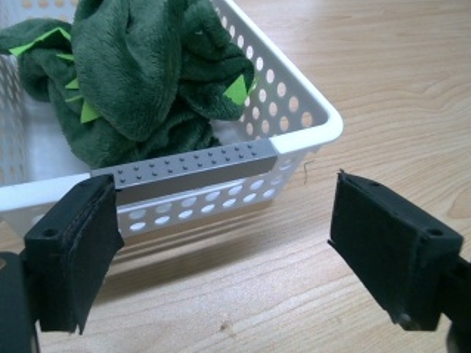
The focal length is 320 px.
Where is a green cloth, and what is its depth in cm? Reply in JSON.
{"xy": [155, 64], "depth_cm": 14.5}
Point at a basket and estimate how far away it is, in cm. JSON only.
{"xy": [18, 169], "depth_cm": 18.5}
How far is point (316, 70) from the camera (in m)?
0.330
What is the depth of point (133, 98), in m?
0.145
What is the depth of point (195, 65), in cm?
18.8
